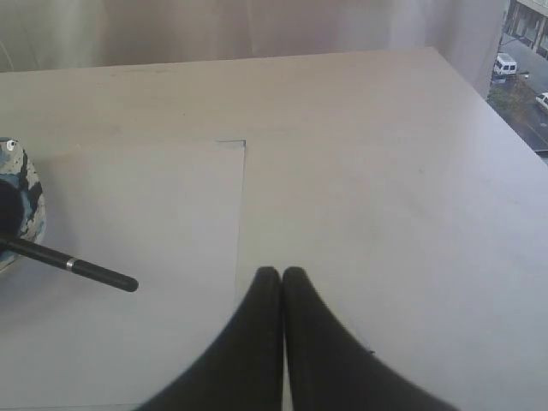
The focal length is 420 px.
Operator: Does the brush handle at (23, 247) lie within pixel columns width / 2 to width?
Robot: no
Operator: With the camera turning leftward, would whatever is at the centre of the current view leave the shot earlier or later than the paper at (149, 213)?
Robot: earlier
